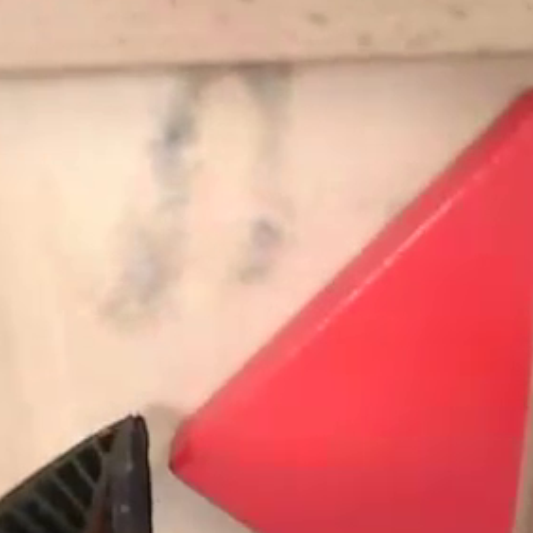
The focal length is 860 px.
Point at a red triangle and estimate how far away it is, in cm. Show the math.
Pixel: (403, 411)
Edges: (249, 359), (530, 393)
Apparent size = √((530 - 249)² + (393 - 359)²) = 283 px
Physical size ≈ 4.2 cm
Depth = focal length · physical size / apparent size = 860 · 4.2 / 283 = 12.8 cm
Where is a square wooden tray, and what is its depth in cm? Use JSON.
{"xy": [178, 4], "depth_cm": 10.9}
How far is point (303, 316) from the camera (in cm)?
12.9
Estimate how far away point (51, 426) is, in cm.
14.1
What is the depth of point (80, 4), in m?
0.109
